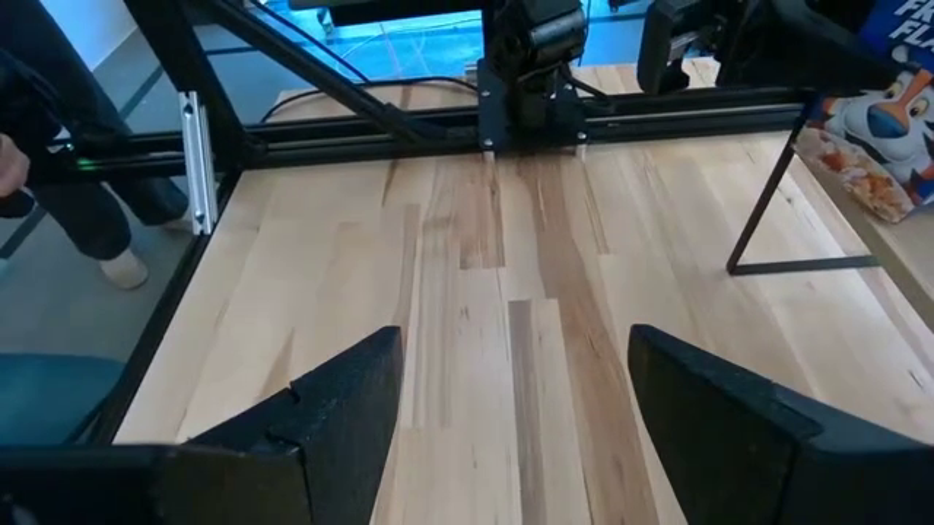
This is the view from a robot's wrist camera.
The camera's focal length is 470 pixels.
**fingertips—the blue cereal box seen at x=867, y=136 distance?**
27.7cm

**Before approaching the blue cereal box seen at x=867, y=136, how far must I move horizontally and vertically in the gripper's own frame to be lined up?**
right: 21.0cm, up: 3.0cm

